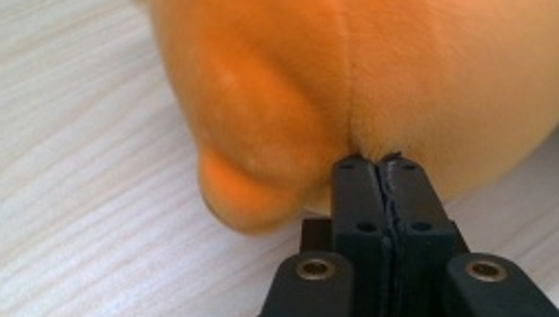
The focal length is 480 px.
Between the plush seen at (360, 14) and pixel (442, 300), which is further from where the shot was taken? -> the plush seen at (360, 14)
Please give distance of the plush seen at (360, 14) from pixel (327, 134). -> 1.2 inches
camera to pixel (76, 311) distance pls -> 6.3 inches
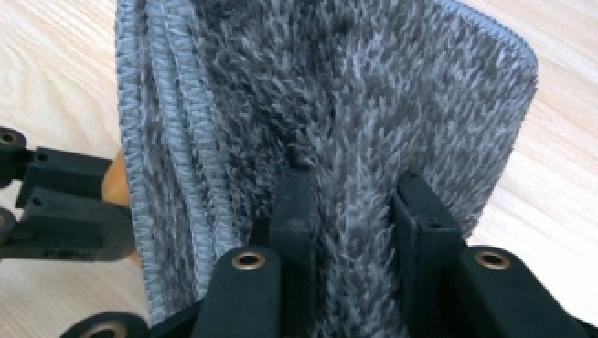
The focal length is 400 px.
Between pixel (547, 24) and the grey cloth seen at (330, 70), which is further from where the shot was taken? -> pixel (547, 24)
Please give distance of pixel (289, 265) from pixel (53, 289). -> 7.4 inches
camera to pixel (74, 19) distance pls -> 11.6 inches
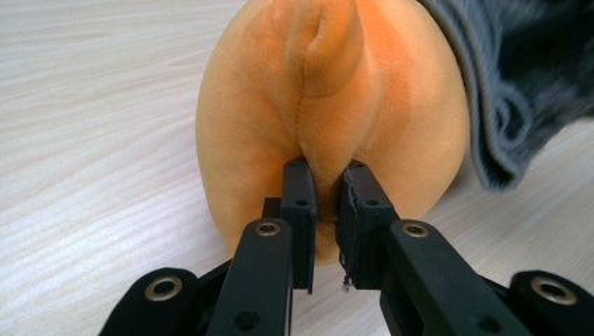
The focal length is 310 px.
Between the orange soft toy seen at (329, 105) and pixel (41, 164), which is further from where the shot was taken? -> pixel (41, 164)
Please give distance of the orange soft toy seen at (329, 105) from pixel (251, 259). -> 1.9 inches
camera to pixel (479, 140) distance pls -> 6.5 inches
